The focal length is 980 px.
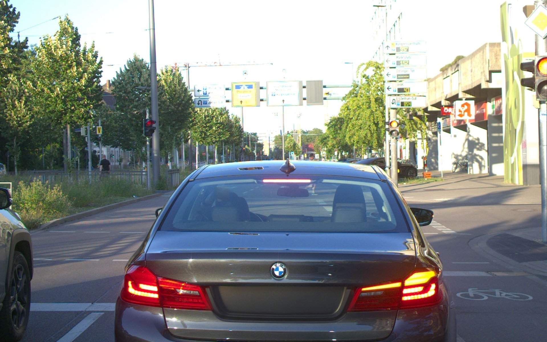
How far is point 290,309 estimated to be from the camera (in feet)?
14.9

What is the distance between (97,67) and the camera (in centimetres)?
3461

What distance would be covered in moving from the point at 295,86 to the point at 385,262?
7066 cm

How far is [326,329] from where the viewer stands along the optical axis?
14.7 feet

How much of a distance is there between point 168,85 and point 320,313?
4910 cm

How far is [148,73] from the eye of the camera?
5210cm

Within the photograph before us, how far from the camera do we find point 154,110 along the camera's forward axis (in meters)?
51.4

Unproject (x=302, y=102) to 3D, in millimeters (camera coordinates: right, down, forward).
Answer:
(2331, -4993, 74976)

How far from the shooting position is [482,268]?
1337 cm

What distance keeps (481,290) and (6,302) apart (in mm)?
5848

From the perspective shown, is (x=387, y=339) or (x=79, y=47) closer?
(x=387, y=339)

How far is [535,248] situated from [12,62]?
1546 centimetres

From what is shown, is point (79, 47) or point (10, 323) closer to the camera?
point (10, 323)

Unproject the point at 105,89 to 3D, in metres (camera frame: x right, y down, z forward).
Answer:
(-6.11, -2.85, 35.94)

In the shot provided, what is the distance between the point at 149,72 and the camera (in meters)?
52.2

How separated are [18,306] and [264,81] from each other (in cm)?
7005

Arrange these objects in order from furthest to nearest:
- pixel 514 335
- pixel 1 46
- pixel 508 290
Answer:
1. pixel 1 46
2. pixel 508 290
3. pixel 514 335

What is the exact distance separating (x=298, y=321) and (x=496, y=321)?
200 inches

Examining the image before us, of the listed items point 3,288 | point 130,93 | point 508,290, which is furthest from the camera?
point 130,93

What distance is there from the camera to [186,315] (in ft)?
15.2

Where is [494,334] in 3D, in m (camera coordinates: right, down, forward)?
(1.94, 1.45, 8.52)

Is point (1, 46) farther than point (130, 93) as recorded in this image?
No

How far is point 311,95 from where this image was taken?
74968 millimetres
